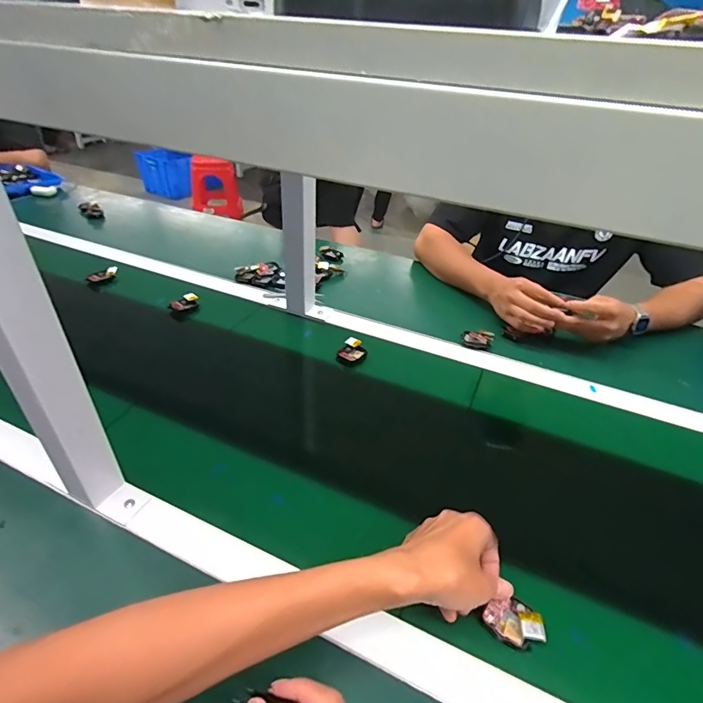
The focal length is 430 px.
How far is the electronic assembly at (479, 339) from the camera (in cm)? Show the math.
Edges: (461, 337), (493, 341)
Actual span ≈ 5.4 cm
Span in pixels = sqrt((493 - 461)^2 + (341 - 337)^2) = 32 px
Depth = focal length * actual span / span in pixels = 430 * 5.4 / 32 = 72.6 cm
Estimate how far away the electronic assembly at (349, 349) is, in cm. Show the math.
Edges: (360, 339), (341, 364)
Actual span ≈ 4.9 cm
Span in pixels = sqrt((360 - 341)^2 + (364 - 339)^2) = 31 px
Depth = focal length * actual span / span in pixels = 430 * 4.9 / 31 = 68.0 cm
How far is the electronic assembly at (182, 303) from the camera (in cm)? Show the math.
Edges: (168, 308), (199, 299)
Actual span ≈ 5.7 cm
Span in pixels = sqrt((199 - 168)^2 + (308 - 299)^2) = 32 px
Depth = focal length * actual span / span in pixels = 430 * 5.7 / 32 = 76.6 cm
